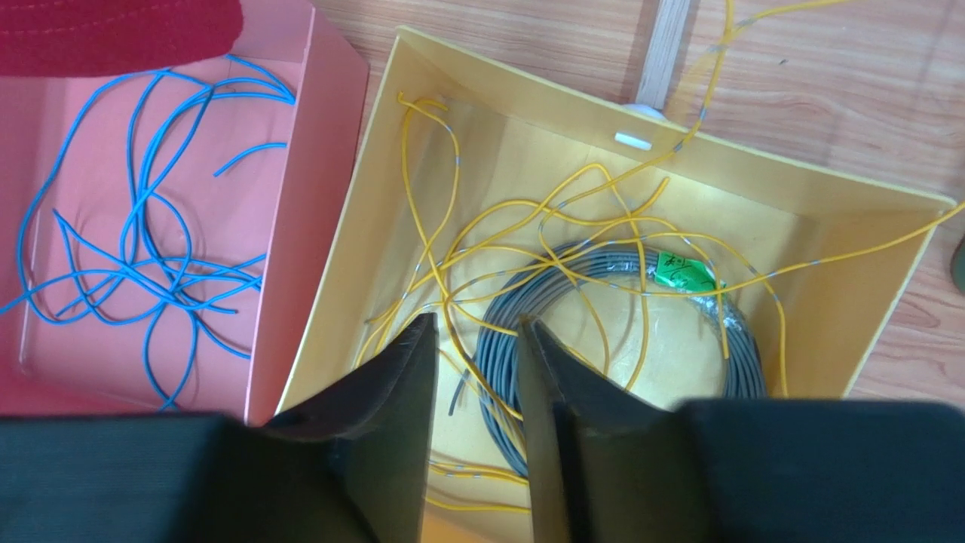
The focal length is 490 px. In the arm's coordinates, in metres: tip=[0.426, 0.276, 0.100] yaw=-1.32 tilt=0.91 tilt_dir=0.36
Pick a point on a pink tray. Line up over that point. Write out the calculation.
Pink tray: pixel (259, 210)
Going straight down, the gripper lands at: (500, 311)
Error right in the image ≈ -0.122 m
Error up in the image ≈ 0.051 m
Image right, in the arm's axes = (cos(yaw), sin(yaw)) = (cos(-1.32), sin(-1.32)) = (0.248, -0.969)
Image up, in the arm's axes = (-sin(yaw), cos(yaw)) = (0.969, 0.248)
Move = error right * image right + error up * image up = -0.122 * (0.248, -0.969) + 0.051 * (0.969, 0.248) = (0.019, 0.131) m
New position = tip + move = (0.426, 0.276) + (0.019, 0.131) = (0.445, 0.407) m
Length of the move = sqrt(0.019^2 + 0.131^2) = 0.132 m
Lined up to begin with (within 0.02 m)? 0.132 >= 0.02, so no
